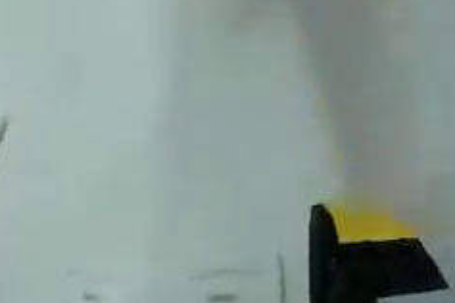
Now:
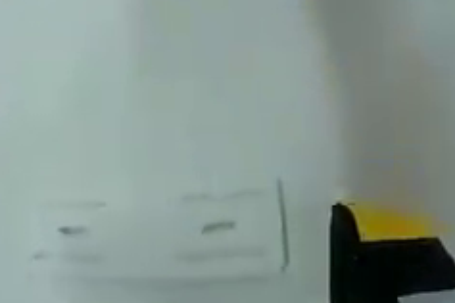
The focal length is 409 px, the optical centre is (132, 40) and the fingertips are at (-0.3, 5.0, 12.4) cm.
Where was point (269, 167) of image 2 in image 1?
[274, 244]
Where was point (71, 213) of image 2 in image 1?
[95, 283]
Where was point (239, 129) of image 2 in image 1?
[248, 214]
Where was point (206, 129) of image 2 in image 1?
[219, 214]
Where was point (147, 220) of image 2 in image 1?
[161, 291]
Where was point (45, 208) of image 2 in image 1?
[71, 278]
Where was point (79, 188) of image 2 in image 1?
[102, 264]
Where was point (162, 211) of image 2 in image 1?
[175, 283]
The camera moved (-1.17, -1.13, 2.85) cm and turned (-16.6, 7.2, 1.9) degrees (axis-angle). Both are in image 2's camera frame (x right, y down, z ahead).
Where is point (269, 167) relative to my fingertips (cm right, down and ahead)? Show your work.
In image 1: (274, 244)
Lens distortion: too large to triangulate
Estimated depth ≈ 15.3 cm
Right of the camera ≈ 5.5 cm
Down from the camera ≈ 5.2 cm
From the fingertips = (right, down, depth) - fingertips = (5.5, 5.2, 15.3) - (-0.3, 5.0, 12.4) = (5.8, 0.2, 2.9) cm
Would closing now pinch that exact spot? no
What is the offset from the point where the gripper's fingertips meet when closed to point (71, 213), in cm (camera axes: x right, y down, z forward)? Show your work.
In image 1: (95, 283)
Lens distortion: too large to triangulate
Estimated depth ≈ 16.6 cm
Right of the camera ≈ -2.7 cm
Down from the camera ≈ 7.6 cm
From the fingertips = (right, down, depth) - fingertips = (-2.7, 7.6, 16.6) - (-0.3, 5.0, 12.4) = (-2.4, 2.6, 4.2) cm
Would closing now pinch that exact spot? no
